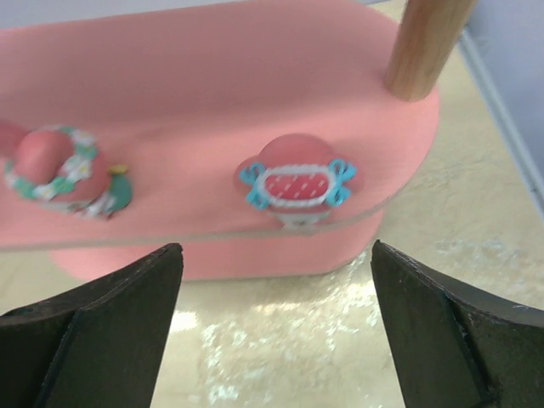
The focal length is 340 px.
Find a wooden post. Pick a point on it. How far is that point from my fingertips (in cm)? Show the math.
Where the fingertips would meet: pixel (275, 249), depth ≈ 14.9 cm
Wooden post: pixel (433, 23), depth ≈ 15.3 cm
Ahead = object depth - fingertip depth = 15.3 - 14.9 = 0.4 cm
Right of the fingertips ≈ 7.3 cm
Down from the fingertips ≈ -10.4 cm
Distance = √(ahead² + right² + down²) = √(0.4² + 7.3² + (-10.4)²) = 12.7 cm
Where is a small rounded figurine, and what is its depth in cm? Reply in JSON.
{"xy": [57, 169], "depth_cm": 15.1}
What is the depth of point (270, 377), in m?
0.33
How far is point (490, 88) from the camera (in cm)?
43.6
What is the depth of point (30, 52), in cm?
24.7
